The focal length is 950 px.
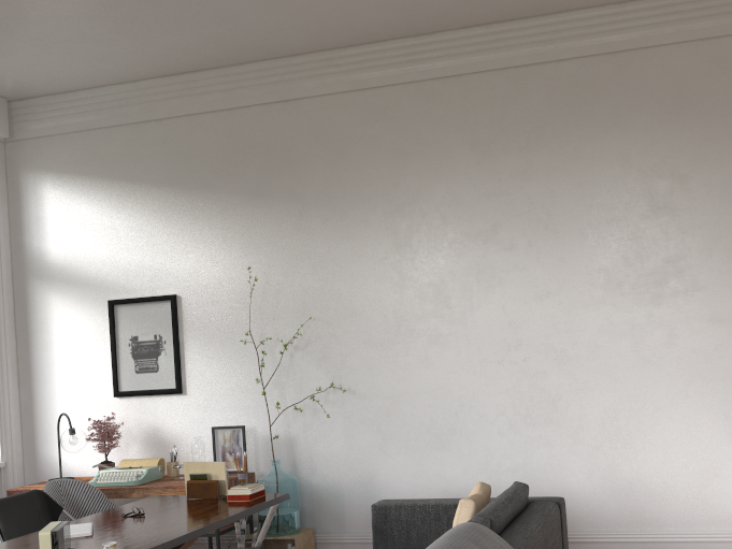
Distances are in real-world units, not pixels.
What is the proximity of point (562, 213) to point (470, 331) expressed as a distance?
1101mm

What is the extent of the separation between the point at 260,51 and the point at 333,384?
2625 millimetres

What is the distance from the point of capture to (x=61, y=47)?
284 inches

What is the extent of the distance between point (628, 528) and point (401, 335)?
2.18 metres

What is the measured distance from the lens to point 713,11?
6582 mm

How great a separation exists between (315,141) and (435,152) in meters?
0.99

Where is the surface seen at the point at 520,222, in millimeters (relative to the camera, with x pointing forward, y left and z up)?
(6988, -1139, 379)

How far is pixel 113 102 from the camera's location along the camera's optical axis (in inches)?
322

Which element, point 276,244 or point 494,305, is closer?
point 494,305

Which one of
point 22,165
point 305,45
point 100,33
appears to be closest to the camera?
point 100,33

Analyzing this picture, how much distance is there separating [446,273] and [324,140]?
145cm

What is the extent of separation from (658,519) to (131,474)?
12.8 ft

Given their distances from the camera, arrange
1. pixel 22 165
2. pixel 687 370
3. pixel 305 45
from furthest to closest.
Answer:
pixel 22 165 → pixel 305 45 → pixel 687 370

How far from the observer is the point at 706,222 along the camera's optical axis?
21.5 ft

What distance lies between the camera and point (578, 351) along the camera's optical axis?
6790mm

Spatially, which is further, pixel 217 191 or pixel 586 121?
pixel 217 191

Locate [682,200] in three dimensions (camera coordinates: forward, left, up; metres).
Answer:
(6.61, -2.21, 0.52)

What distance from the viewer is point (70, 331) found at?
8245mm

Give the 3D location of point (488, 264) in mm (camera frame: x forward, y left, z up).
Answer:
(7050, -910, 71)

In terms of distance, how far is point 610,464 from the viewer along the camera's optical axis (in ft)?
21.9

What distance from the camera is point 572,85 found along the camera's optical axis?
691 centimetres

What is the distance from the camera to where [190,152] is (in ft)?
26.0

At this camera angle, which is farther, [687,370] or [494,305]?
[494,305]
